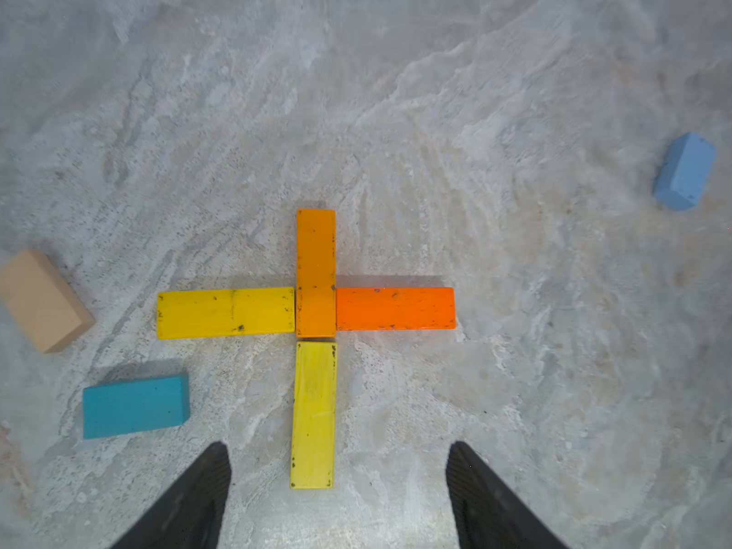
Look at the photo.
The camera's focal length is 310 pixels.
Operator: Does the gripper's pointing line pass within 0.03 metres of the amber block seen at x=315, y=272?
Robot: Yes.
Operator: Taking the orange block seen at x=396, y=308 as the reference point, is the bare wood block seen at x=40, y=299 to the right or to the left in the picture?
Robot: Left.
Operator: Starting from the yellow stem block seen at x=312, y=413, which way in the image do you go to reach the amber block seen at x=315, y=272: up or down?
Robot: Up.
